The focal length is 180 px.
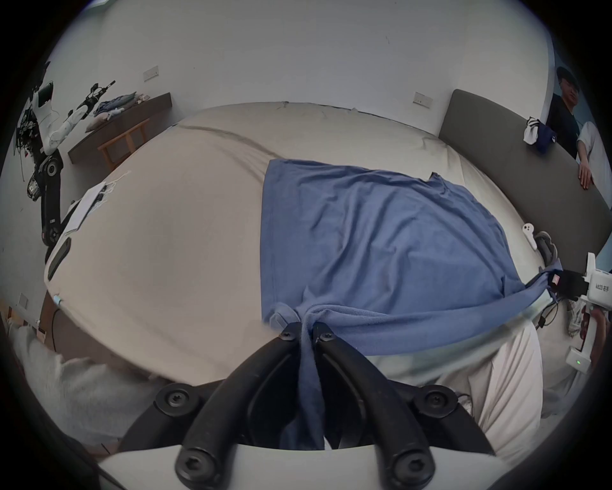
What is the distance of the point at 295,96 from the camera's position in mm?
1017

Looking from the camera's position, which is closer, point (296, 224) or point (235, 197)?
point (296, 224)

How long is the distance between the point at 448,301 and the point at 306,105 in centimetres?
130.2

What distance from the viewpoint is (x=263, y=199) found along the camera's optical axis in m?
0.320

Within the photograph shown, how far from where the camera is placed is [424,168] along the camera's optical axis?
1.685 ft

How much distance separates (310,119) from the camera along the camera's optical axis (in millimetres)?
730

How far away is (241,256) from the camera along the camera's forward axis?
247 millimetres

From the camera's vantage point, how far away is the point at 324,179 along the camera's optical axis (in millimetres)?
368

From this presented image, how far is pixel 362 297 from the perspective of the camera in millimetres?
214

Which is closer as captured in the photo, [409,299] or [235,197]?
[409,299]

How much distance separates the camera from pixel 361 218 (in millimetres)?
299

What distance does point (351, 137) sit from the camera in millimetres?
601

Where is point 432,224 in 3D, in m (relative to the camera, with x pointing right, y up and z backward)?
(0.247, 0.042, -0.301)

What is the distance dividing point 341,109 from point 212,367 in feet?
4.711

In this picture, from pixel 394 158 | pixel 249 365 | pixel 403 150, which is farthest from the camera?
pixel 403 150

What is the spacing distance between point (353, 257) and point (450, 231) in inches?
9.44

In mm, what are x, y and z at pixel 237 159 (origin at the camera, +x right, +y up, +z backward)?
(-178, 224, -418)

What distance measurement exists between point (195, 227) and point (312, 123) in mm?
690

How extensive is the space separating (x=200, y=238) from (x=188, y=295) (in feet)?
0.318

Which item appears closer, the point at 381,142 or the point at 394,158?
the point at 394,158

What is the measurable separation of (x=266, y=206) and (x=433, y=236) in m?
0.309

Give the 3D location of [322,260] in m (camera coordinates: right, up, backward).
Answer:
(0.022, -0.020, -0.245)

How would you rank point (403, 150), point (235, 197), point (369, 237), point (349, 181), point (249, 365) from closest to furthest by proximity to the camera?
point (249, 365), point (369, 237), point (235, 197), point (349, 181), point (403, 150)
